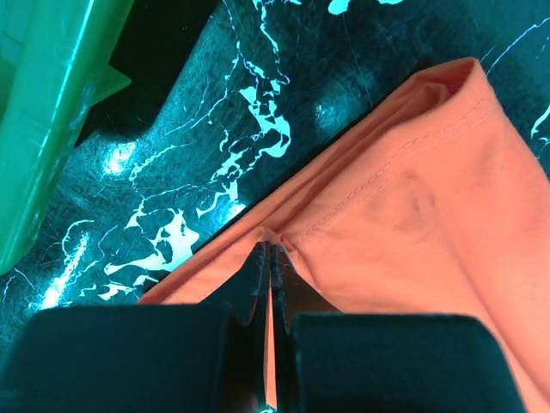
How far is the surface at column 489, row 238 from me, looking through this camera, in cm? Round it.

About 15cm.

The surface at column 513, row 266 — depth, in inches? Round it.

About 6in.

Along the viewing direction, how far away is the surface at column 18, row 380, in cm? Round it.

About 3cm.

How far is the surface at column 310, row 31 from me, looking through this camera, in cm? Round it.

About 12cm.

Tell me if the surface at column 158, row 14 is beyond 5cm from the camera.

Yes.

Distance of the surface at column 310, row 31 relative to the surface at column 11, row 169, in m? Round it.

About 0.10m.

